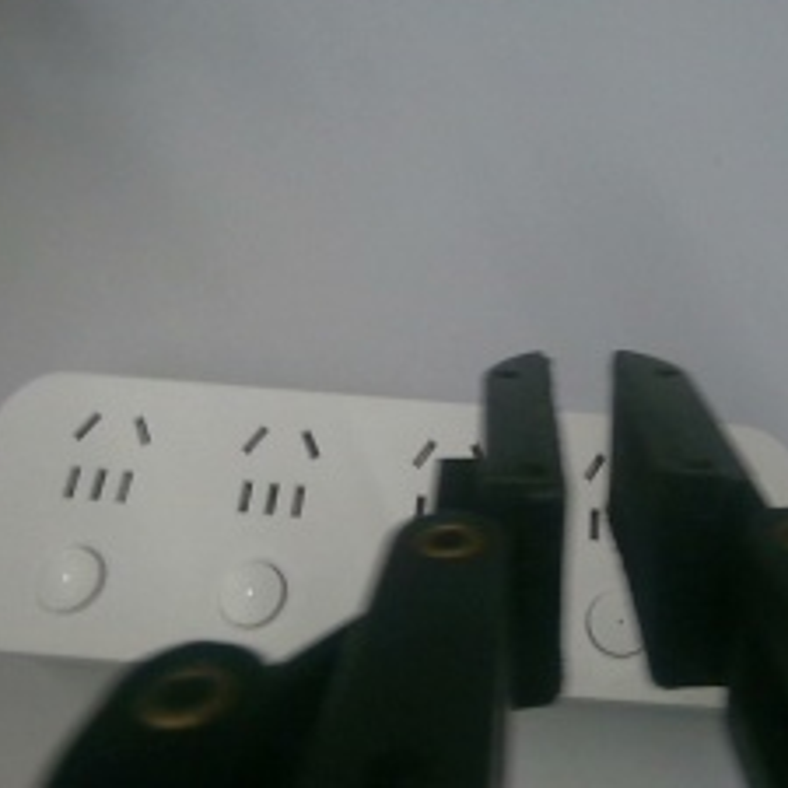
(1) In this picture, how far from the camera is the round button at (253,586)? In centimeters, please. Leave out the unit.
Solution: 17.3
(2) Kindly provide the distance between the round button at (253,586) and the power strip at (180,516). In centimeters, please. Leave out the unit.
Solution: 2.6
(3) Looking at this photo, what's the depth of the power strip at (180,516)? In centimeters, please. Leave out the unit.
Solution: 18.0
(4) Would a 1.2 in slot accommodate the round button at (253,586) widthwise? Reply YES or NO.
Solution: YES
